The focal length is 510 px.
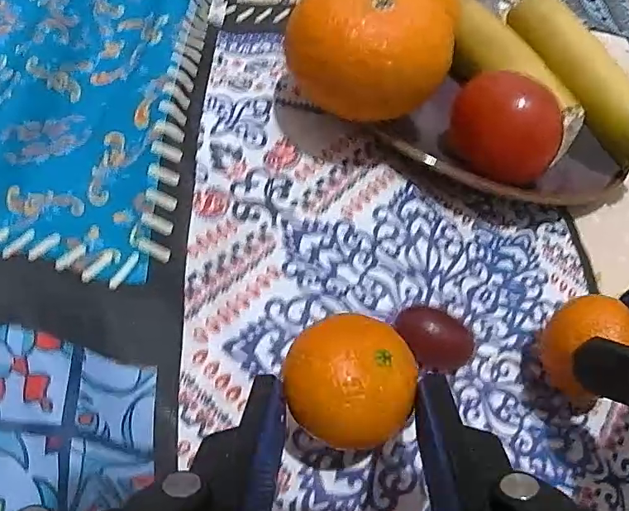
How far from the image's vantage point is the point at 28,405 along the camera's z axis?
12.3 centimetres

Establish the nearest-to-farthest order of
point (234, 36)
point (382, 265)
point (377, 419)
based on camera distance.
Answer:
point (377, 419) → point (382, 265) → point (234, 36)

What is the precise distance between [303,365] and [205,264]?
0.069 metres

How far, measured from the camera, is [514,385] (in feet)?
0.543

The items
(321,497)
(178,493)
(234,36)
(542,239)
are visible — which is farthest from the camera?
(234,36)

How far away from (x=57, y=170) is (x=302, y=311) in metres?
0.111

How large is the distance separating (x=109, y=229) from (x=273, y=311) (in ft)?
0.219

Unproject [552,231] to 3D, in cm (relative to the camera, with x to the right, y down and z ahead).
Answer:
(10.5, -1.1, 20.7)

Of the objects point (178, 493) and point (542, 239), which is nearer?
point (178, 493)

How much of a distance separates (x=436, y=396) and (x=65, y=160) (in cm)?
16.4

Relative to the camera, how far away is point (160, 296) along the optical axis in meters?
0.162

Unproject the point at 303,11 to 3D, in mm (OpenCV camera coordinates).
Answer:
(-5, -88, 169)

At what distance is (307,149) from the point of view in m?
0.206

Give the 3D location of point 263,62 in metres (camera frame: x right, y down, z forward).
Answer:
(-0.025, -0.090, 0.227)

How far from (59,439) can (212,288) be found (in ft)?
0.231

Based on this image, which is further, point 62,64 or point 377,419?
point 62,64

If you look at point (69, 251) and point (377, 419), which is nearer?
point (377, 419)

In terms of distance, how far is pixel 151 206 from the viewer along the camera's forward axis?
0.178 m

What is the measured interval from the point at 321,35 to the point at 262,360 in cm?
11.1

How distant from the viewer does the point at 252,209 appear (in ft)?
0.612

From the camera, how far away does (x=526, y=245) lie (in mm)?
203

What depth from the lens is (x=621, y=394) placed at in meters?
0.122

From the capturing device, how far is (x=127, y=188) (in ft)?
0.596
